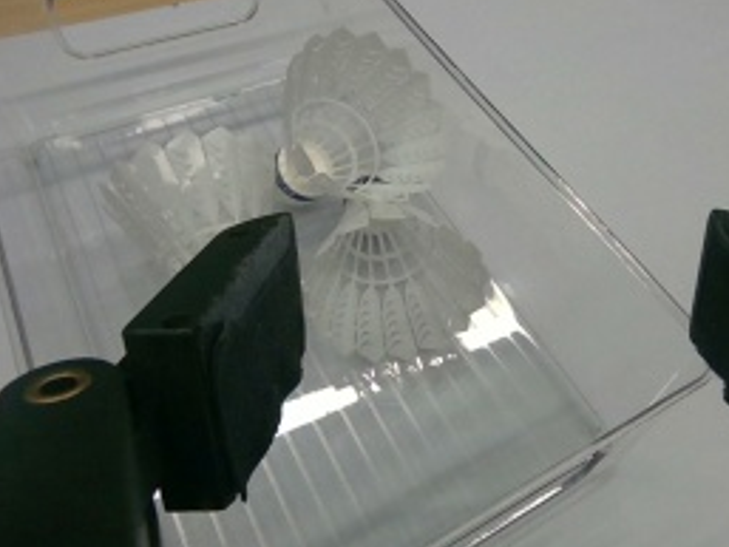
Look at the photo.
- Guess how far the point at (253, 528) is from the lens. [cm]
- Approx. 20.4 cm
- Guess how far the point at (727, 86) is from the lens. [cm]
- Approx. 34.3 cm
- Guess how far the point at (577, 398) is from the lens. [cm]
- Approx. 22.8 cm
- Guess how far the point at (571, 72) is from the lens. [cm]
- Approx. 34.8 cm
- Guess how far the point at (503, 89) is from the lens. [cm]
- Approx. 33.7 cm
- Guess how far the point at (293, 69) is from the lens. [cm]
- Approx. 22.0 cm
